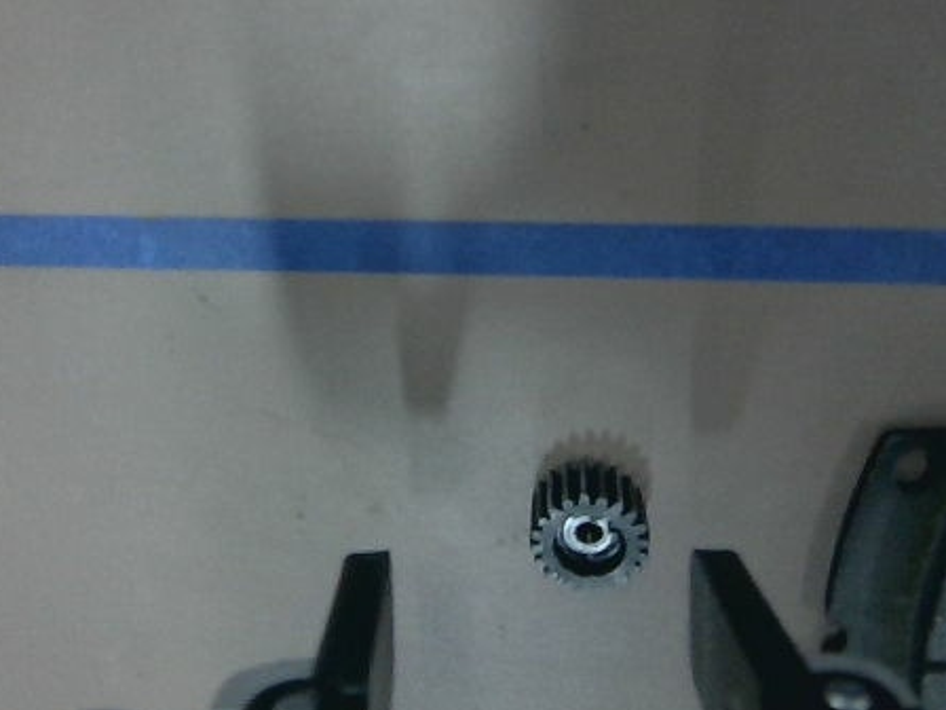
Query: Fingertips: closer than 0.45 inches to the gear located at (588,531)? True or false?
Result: false
